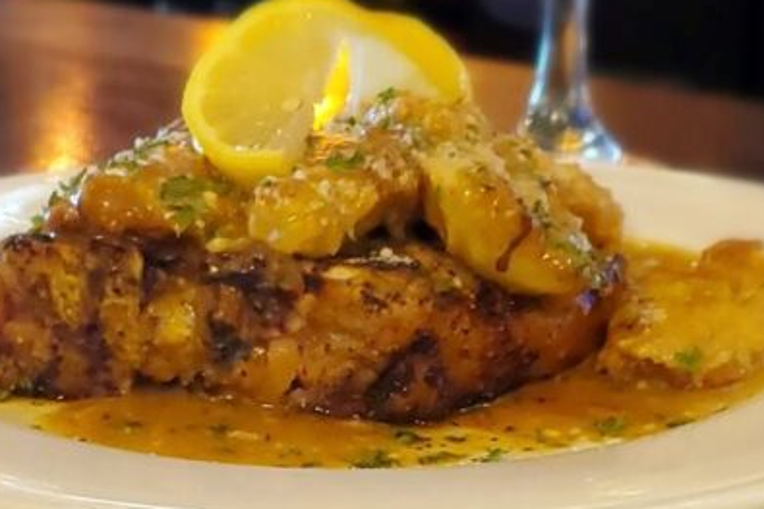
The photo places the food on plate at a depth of 0.599 m.
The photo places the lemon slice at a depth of 0.635 m.
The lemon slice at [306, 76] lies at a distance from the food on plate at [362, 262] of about 0.056 m.
